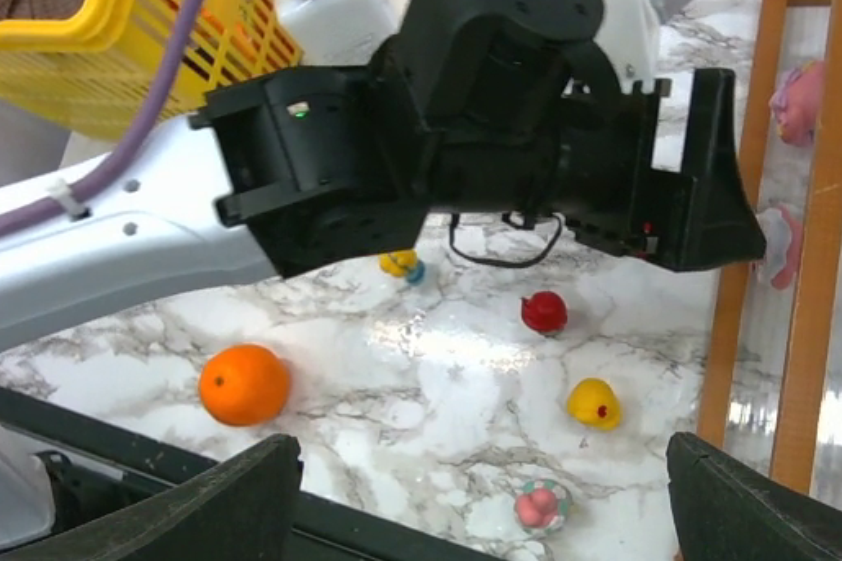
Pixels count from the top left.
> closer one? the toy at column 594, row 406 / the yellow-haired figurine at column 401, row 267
The toy.
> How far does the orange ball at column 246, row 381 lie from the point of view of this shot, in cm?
55.4 cm.
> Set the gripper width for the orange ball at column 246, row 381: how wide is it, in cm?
7.7 cm.
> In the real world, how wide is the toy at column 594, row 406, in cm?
4.3 cm.
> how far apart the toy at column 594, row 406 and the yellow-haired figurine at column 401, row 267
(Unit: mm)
208 mm.
